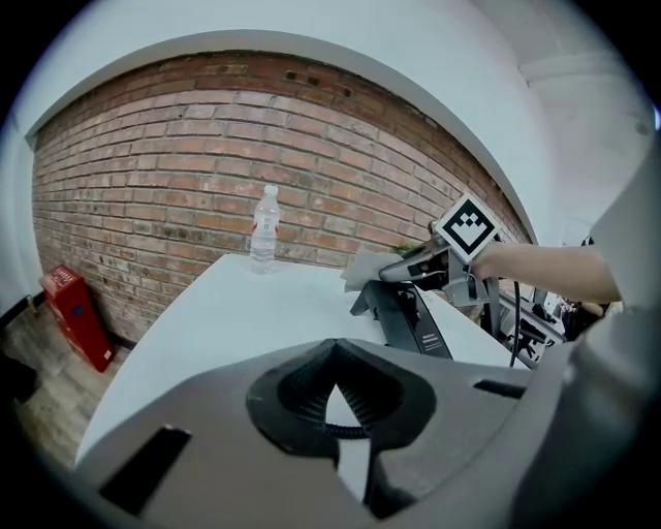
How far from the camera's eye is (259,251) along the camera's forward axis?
1.230 feet

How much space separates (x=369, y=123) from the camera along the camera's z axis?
0.43 m

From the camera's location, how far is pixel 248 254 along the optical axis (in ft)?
1.63

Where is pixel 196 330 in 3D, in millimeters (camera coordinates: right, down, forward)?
(-206, 102, 183)

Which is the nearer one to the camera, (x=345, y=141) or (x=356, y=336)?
(x=356, y=336)

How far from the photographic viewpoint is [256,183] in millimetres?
426

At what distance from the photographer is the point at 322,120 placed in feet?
1.30

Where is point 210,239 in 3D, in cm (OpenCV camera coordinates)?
(-41.0, -8.2, 44.6)

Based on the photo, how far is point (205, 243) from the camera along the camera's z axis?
1.461ft

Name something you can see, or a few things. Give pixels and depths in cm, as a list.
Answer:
- cloth (364, 267): 29.2 cm

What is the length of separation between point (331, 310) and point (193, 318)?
26.5cm

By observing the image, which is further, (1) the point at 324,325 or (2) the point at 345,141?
(2) the point at 345,141

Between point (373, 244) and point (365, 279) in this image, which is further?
point (373, 244)

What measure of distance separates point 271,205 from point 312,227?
0.19 meters

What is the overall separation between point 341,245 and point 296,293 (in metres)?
0.27

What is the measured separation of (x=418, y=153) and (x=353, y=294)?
1.995 feet

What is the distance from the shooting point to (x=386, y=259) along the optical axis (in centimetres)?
27.2

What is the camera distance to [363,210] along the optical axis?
1.765 ft
